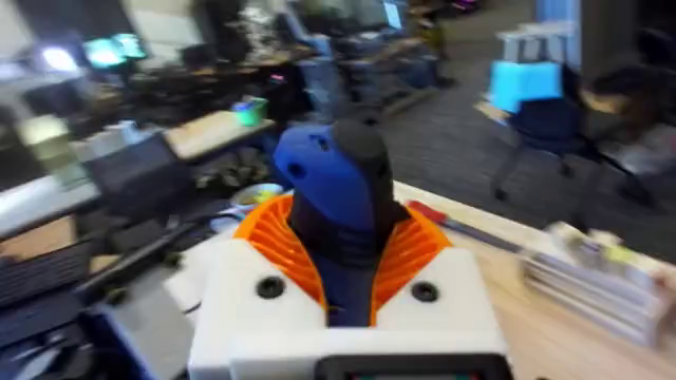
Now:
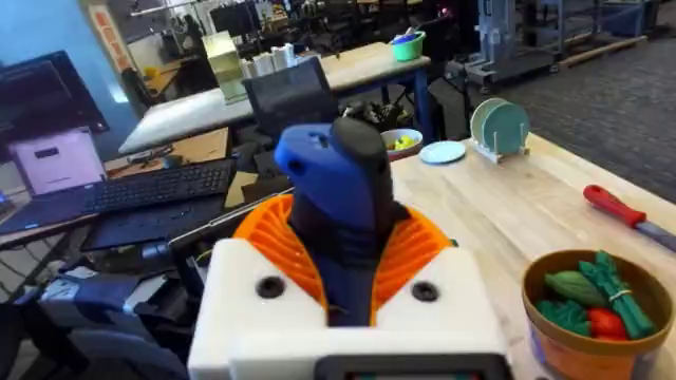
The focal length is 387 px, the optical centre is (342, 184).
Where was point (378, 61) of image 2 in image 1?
[225, 128]
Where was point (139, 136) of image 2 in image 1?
out of view
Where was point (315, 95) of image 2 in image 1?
[167, 168]
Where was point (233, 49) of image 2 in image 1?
[65, 131]
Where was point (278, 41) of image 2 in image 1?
[110, 119]
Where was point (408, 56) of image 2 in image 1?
[253, 121]
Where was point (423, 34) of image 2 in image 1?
[263, 100]
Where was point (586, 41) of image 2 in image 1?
[397, 94]
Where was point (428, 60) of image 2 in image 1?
[272, 123]
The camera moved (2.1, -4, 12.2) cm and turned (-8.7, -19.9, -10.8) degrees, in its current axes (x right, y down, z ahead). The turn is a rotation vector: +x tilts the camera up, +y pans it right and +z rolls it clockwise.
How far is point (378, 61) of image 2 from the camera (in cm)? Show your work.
In image 1: (225, 128)
Lens distortion: small
Without the rotation = (225, 128) rotated by (8.7, 19.9, 10.8) degrees = (379, 61)
Shift in x = 379 - 378 = 1 px, too small to triangulate
Depth ≈ 244.1 cm
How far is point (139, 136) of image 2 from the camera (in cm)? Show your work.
In image 1: out of view, so can't triangulate
Depth ≈ 224.3 cm
